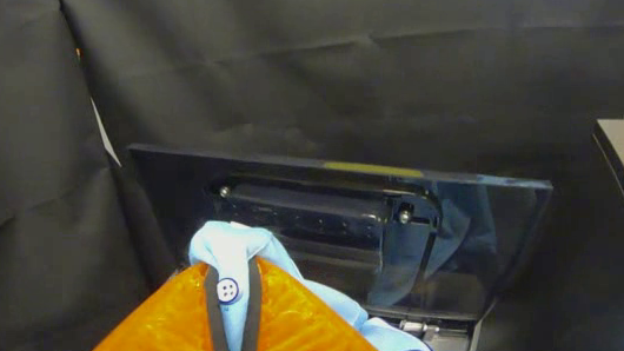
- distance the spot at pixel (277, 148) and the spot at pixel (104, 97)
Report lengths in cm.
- around 39.8 cm
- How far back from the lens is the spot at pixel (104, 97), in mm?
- around 694 mm
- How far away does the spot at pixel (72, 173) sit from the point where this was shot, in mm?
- around 662 mm
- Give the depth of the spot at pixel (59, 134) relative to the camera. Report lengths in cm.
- around 62.2 cm
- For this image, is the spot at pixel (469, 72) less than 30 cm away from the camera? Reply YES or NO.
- NO
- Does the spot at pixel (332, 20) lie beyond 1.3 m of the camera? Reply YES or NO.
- NO
